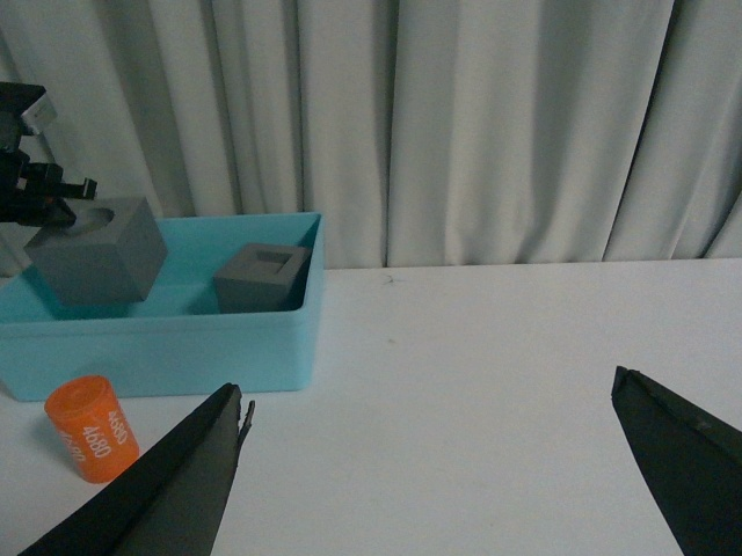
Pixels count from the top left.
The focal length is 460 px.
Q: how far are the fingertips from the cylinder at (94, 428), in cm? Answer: About 35.1 cm.
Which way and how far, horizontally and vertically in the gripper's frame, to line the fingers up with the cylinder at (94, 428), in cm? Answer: Left 22.4 cm and down 20.6 cm.
